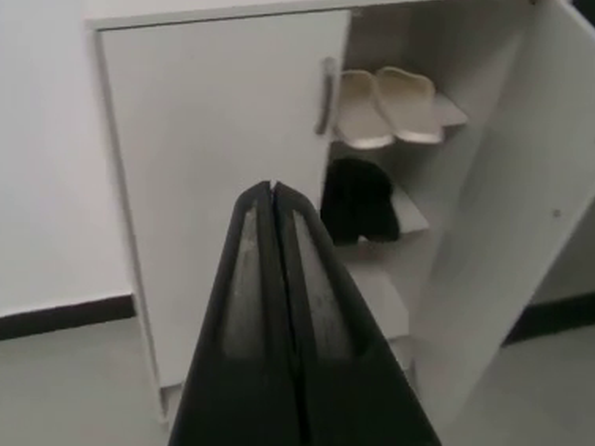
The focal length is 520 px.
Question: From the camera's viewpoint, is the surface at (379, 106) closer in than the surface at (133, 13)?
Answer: no

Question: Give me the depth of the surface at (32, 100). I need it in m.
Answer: 0.768

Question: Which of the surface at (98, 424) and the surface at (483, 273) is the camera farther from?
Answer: surface at (98, 424)

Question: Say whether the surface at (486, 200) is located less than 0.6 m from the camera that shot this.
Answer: no

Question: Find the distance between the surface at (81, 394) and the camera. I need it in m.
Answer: 1.028

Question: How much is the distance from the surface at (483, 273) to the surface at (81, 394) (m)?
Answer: 0.815

